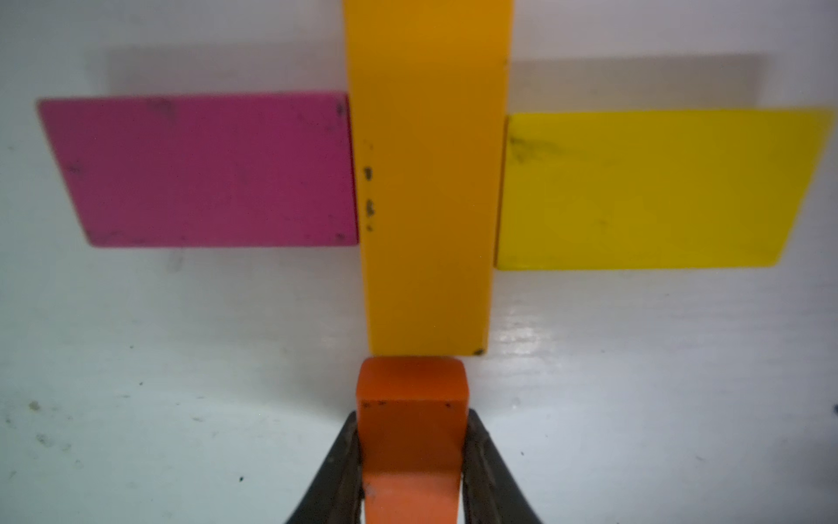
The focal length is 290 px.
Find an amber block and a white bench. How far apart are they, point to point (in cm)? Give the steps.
Amber block: at (426, 182), depth ≈ 5.8 cm
White bench: at (182, 363), depth ≈ 9.2 cm
Offset in the image plane ≈ 8.8 cm
Depth offset = 9.2 − 5.8 = 3.4 cm
Distance = √(offset in the image plane² + depth offset²) = √(8.8² + 3.4²) = 9.4 cm
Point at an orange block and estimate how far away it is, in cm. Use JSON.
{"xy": [410, 454], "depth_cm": 8.0}
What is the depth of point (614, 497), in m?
0.11
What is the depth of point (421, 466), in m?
0.08
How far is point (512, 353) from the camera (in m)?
0.09
